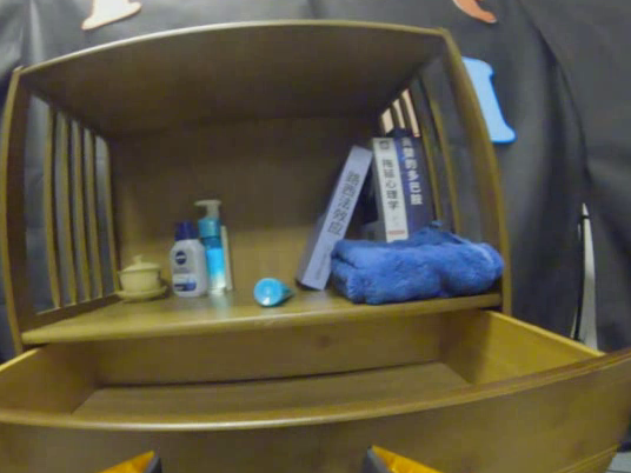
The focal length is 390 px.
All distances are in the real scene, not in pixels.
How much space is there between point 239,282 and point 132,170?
1.080 ft

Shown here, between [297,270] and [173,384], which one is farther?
[297,270]

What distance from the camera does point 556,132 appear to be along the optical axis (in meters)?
0.951

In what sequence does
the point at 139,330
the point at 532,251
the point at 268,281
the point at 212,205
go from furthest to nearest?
the point at 532,251 → the point at 212,205 → the point at 268,281 → the point at 139,330

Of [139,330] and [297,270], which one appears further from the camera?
[297,270]

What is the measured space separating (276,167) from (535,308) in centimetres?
75.6

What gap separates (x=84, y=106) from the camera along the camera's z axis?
501mm

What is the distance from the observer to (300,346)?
45.4 centimetres

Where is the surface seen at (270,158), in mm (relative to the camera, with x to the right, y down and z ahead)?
(-82, -174, 725)

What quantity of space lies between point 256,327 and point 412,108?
461mm

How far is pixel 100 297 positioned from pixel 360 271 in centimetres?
43.0

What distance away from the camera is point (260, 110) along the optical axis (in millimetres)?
673

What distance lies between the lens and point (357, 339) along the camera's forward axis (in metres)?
0.467

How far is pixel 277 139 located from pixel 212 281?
0.341 metres

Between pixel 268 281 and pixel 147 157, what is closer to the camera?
pixel 268 281

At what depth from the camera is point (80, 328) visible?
336 mm

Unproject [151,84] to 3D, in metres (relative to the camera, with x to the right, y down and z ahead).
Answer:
(-0.226, -0.273, 0.496)

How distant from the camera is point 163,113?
24.02 inches

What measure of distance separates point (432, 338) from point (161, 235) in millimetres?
503

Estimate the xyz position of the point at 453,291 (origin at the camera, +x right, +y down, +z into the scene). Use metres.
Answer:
(0.142, 0.058, 0.373)

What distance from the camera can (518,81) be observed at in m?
0.958

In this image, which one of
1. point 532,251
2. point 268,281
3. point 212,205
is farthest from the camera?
point 532,251

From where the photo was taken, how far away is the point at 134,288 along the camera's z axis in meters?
0.562
